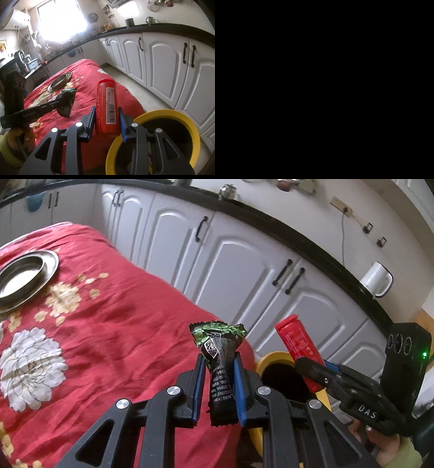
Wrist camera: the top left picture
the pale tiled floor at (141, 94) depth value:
93.6 centimeters
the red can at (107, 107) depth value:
10.3 centimeters
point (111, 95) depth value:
11.5 centimeters
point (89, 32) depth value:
175.5 centimeters
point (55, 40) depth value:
155.1 centimeters
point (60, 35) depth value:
155.4 centimeters
